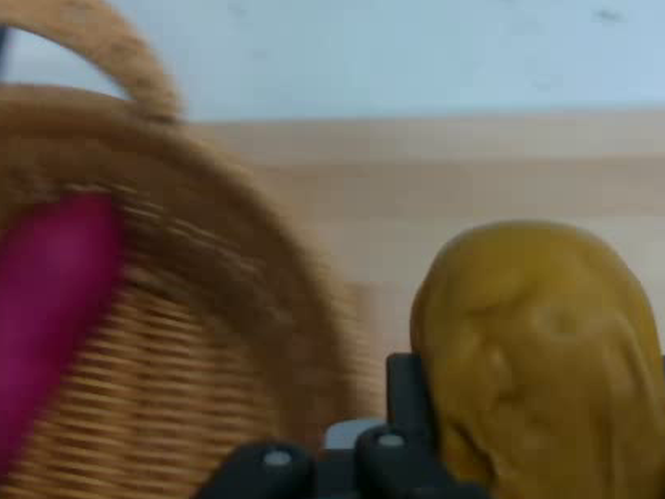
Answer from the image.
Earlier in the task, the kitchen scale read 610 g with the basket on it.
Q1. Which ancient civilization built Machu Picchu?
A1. Machu Picchu was built by the Inca civilization.

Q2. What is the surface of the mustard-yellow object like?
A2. lumpy and dented

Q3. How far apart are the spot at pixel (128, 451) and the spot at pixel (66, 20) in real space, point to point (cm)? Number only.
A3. 15.4

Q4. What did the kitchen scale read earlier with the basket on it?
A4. 610 g

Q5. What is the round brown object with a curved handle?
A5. a basket

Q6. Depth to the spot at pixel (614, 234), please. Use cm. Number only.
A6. 36.1

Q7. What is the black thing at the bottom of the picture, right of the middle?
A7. your gripper

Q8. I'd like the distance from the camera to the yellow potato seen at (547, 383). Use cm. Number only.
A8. 14.6

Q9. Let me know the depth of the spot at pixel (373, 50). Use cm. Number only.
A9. 40.1

